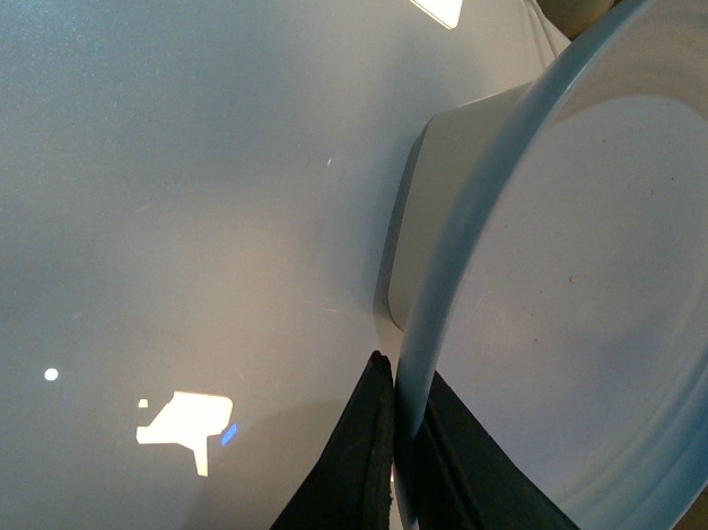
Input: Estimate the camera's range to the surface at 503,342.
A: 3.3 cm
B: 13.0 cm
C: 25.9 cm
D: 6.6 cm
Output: B
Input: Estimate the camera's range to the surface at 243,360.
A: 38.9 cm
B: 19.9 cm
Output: A
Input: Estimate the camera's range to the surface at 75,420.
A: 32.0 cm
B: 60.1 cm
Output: A
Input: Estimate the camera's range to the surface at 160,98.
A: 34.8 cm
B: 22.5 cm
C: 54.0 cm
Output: A
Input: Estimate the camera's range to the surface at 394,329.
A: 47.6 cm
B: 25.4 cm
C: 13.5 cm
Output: A
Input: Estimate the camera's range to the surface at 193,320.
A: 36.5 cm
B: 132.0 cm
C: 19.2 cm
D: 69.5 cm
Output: A
